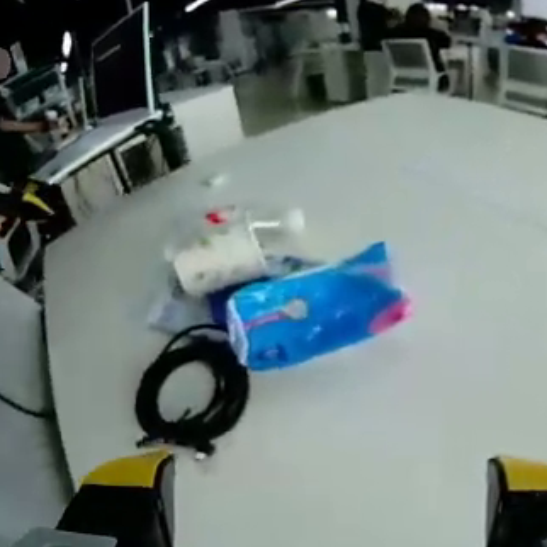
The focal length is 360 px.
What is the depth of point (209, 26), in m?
3.428
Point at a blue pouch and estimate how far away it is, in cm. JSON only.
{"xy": [293, 320], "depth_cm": 28.2}
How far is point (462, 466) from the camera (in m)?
0.211
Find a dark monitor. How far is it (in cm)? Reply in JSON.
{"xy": [123, 48], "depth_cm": 53.1}
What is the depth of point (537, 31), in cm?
166.5
